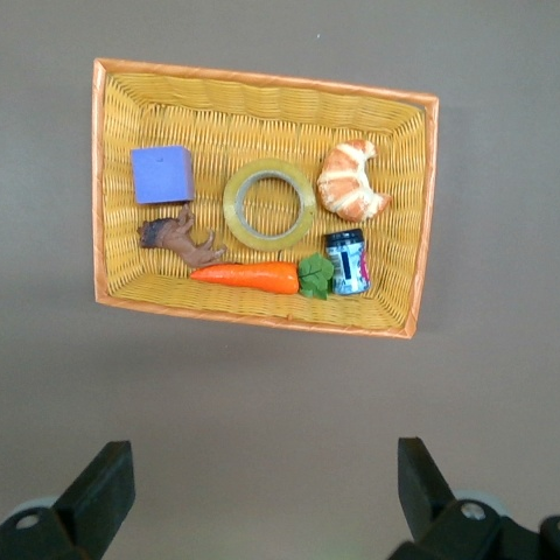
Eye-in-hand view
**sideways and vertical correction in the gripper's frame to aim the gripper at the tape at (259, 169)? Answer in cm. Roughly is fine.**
You'd move 3cm left and 15cm up.

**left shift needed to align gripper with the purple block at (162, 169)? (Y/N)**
Y

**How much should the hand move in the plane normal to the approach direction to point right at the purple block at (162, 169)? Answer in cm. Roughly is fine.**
Shift 14cm left and 15cm up.

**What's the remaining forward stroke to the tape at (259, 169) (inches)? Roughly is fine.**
16in in the pointing direction.

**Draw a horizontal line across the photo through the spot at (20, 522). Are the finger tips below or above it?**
In the photo, the finger tips are above the spot at (20, 522).

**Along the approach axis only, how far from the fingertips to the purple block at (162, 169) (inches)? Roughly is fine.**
Approx. 15in.

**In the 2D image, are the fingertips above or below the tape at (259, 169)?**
The fingertips appear below the tape at (259, 169) in the 2D image.

